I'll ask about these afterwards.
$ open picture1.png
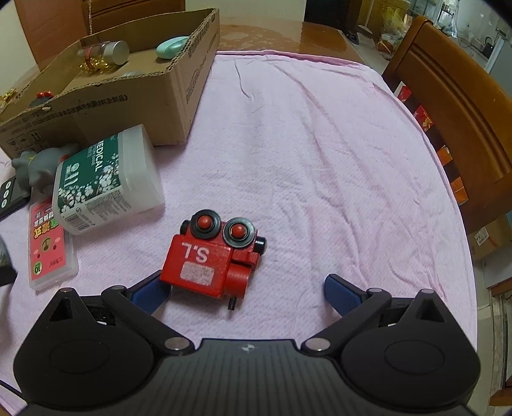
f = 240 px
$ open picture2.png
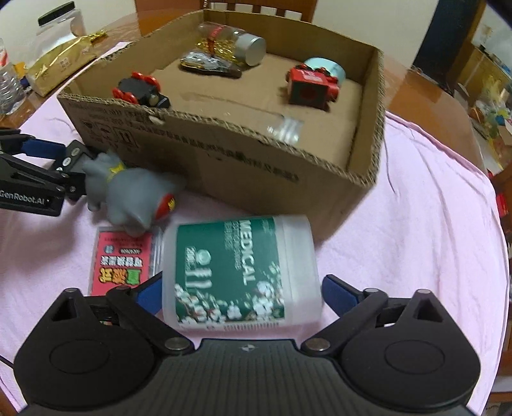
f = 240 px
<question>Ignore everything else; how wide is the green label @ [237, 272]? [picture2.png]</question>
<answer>Close to 5.4 cm.</answer>
